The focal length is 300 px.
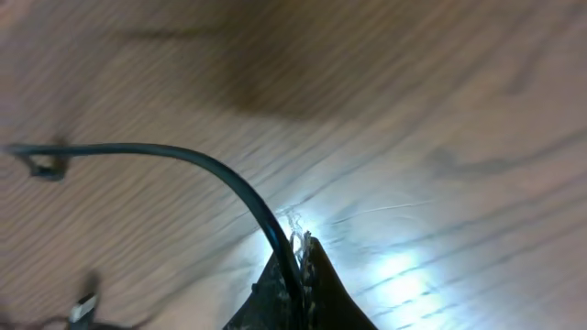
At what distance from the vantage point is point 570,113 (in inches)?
6.20

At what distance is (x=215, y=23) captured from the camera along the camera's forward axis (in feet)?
0.502

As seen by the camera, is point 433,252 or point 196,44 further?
point 433,252

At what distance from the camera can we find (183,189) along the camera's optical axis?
17.4 centimetres

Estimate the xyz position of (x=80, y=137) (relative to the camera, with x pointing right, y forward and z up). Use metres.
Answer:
(-0.121, 0.169, 0.015)

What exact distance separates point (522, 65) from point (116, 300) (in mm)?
276

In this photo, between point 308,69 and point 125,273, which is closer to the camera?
point 308,69

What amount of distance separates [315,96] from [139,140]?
102mm

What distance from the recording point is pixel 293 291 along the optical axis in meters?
0.065

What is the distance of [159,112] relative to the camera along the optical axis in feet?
0.539

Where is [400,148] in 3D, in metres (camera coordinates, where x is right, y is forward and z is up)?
(0.061, 0.165, 0.008)

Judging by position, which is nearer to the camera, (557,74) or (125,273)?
(557,74)

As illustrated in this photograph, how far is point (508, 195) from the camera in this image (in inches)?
6.64

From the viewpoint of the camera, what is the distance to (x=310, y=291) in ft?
0.212

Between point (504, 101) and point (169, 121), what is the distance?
7.17 inches

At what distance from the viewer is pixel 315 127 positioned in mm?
164

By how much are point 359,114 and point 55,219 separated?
0.193m

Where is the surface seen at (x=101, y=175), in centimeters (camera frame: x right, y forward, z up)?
(-11.1, 17.4, -0.7)

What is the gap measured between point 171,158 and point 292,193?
0.237ft

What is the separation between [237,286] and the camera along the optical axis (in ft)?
0.616

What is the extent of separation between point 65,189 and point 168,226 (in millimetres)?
65
